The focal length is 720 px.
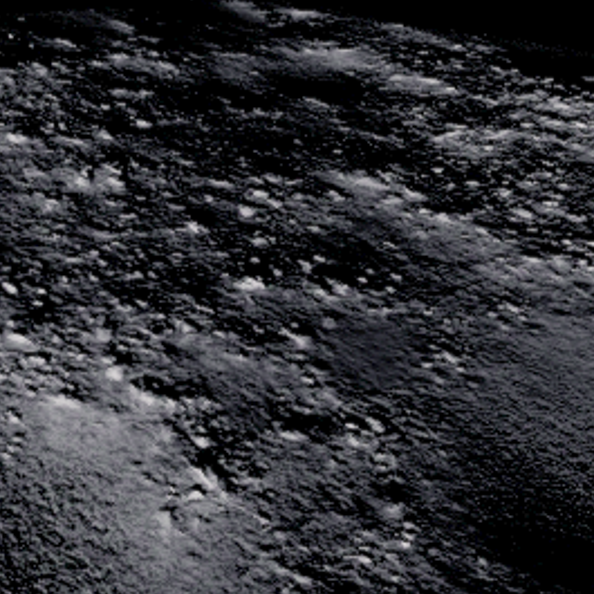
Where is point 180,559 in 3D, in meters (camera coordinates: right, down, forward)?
(-0.29, 0.62, 1.75)

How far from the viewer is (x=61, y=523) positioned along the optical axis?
1742mm

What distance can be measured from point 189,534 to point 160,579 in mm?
130

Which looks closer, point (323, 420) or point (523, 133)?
point (323, 420)

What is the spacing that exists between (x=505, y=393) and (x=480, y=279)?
0.54 meters

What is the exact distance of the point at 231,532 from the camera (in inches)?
72.1

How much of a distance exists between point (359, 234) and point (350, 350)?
2.06 feet

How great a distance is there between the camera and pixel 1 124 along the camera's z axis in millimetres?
2943

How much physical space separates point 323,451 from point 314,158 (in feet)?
5.02

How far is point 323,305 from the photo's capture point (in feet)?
8.13

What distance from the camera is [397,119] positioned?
3.57m

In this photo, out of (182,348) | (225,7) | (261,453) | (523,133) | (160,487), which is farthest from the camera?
(225,7)

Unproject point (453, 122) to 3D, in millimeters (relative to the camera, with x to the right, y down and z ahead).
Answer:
(737, -863, 3599)

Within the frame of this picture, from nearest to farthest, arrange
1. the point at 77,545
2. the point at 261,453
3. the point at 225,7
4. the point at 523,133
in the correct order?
the point at 77,545 → the point at 261,453 → the point at 523,133 → the point at 225,7

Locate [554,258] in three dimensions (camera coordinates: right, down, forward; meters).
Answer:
(0.95, -0.16, 2.93)

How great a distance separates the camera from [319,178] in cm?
306

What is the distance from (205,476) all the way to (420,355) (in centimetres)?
83

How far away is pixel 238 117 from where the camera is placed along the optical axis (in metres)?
3.34

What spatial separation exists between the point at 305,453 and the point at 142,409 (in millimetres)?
465

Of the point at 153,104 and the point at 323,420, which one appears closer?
the point at 323,420

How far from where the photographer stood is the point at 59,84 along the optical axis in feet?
10.8

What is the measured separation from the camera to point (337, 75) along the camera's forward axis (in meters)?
3.85

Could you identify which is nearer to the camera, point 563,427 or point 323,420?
point 323,420
